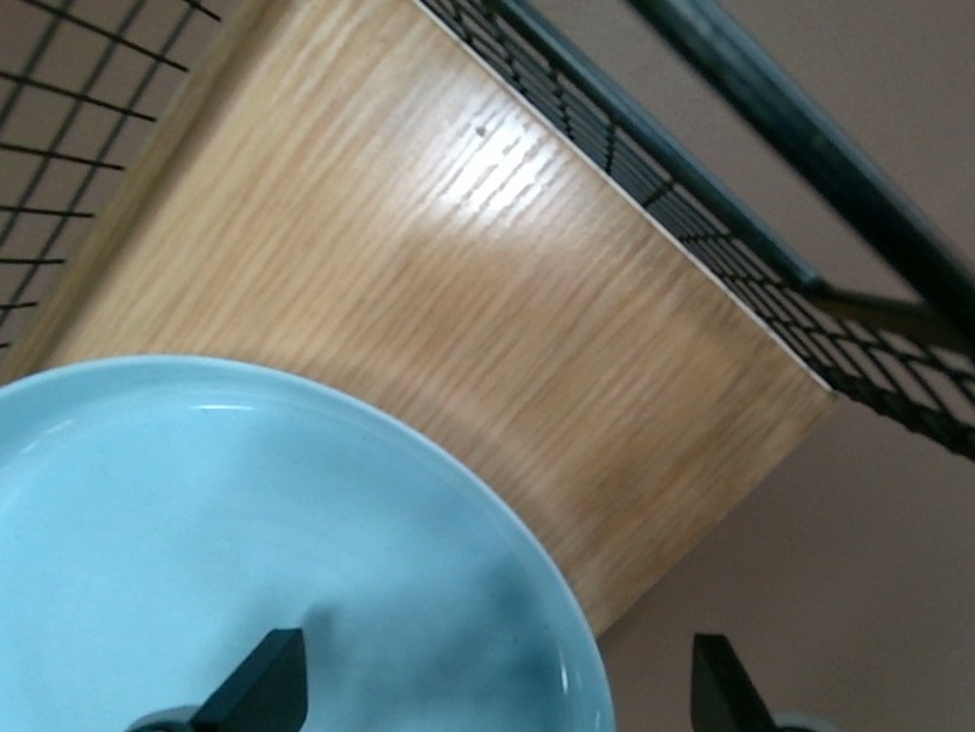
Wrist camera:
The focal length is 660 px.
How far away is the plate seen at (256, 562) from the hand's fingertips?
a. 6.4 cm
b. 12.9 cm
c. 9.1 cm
a. 6.4 cm
